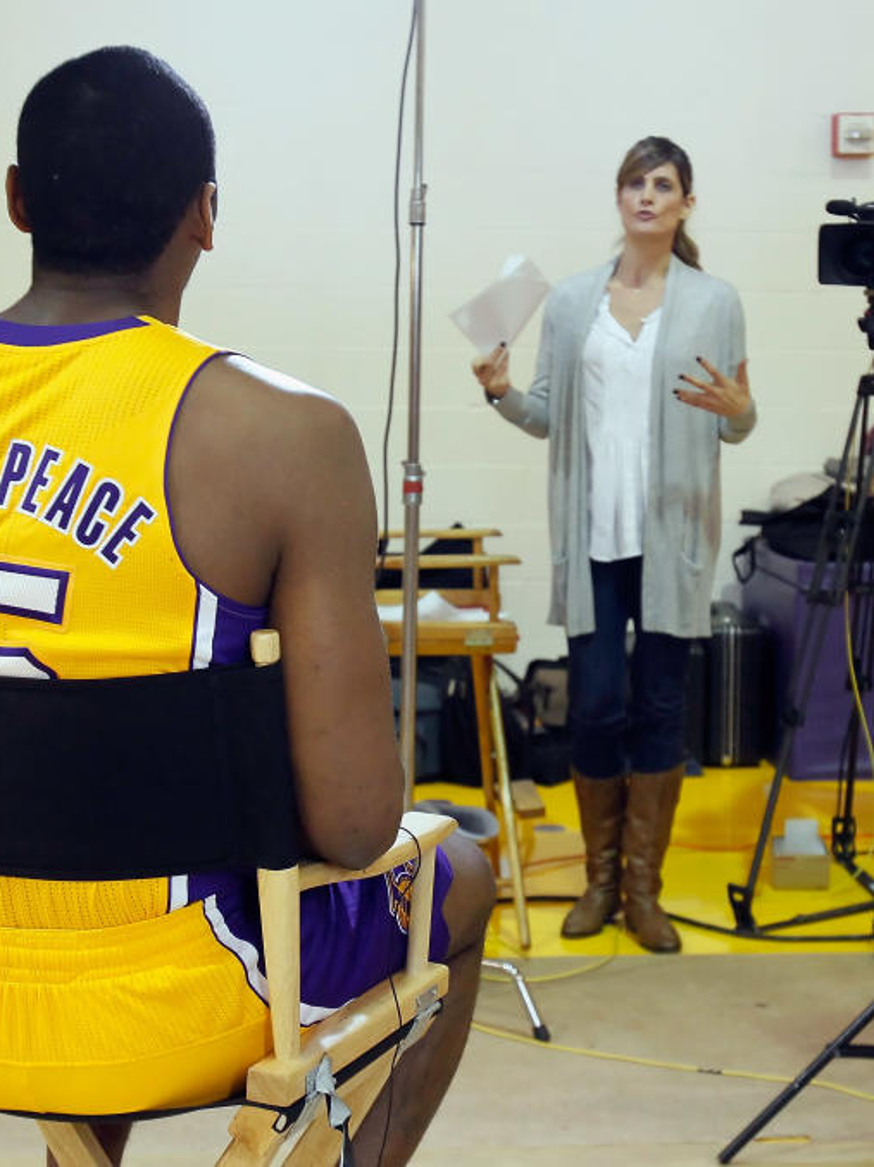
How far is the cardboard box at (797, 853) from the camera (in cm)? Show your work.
Opposite edges: (801, 817), (801, 890)
True span ≈ 16.8 cm
Span in the image = 890 - 817 = 73 px
Focal length ≈ 1560 px
Distance from the camera = focal length · true span / span in the image = 1560 · 16.8 / 73 = 359.0 cm
